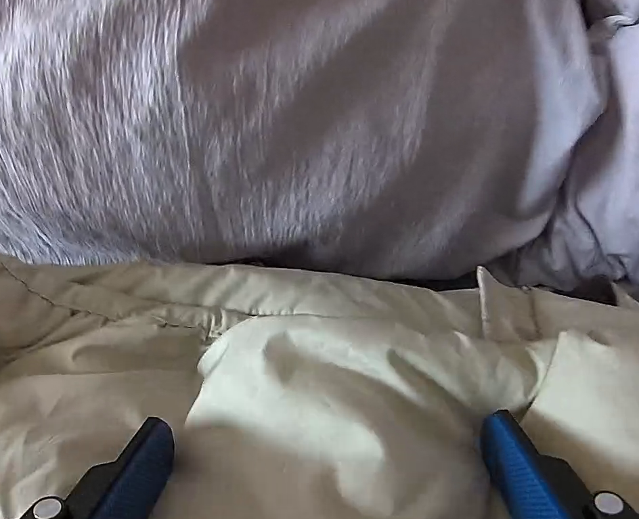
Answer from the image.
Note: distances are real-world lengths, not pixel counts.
Measure how far the spot at pixel (x=231, y=507) and the spot at pixel (x=589, y=386) are from each other.

about 4.2 inches

Measure how far the spot at pixel (x=40, y=488) and the spot at pixel (x=583, y=153) are from each other.

about 10.9 inches

Measure how far the spot at pixel (x=513, y=355) and the spot at pixel (x=466, y=356) are from each other.

about 0.6 inches

farther from camera: the spot at pixel (x=231, y=507) or the spot at pixel (x=430, y=21)?

the spot at pixel (x=430, y=21)

From the camera, how far is the spot at pixel (x=589, y=386)?

about 4.0 inches

